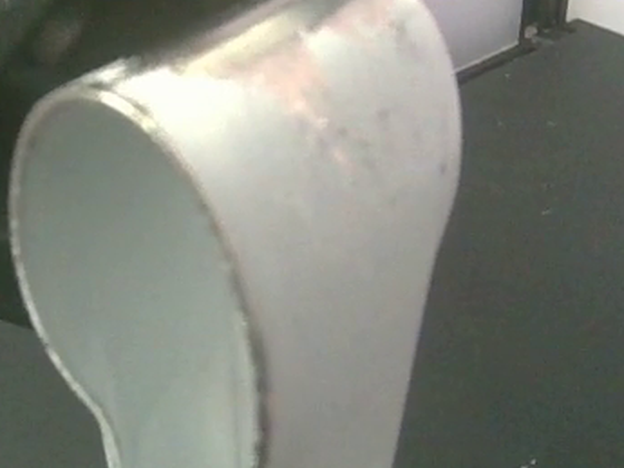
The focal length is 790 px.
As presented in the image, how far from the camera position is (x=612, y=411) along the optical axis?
0.386m

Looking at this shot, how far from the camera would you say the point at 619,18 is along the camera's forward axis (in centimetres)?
69.5

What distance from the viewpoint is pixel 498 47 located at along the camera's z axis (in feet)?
2.456

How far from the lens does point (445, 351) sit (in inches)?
16.46

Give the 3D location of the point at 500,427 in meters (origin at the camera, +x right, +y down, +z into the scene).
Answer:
(0.086, 0.089, 0.382)

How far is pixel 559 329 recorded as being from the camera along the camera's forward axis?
426mm

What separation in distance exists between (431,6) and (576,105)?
156 mm

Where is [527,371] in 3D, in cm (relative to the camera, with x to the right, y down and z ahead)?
(10.5, 6.7, 40.6)

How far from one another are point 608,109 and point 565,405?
0.277m

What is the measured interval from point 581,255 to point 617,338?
0.207ft

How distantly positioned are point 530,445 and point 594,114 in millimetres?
294

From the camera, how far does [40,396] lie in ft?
1.336

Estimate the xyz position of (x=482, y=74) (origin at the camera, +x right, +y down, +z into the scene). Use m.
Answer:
(0.135, -0.129, 0.638)

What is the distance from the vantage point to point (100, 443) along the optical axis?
1.258ft

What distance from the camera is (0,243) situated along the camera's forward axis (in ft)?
0.294

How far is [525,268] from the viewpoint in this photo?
462 millimetres
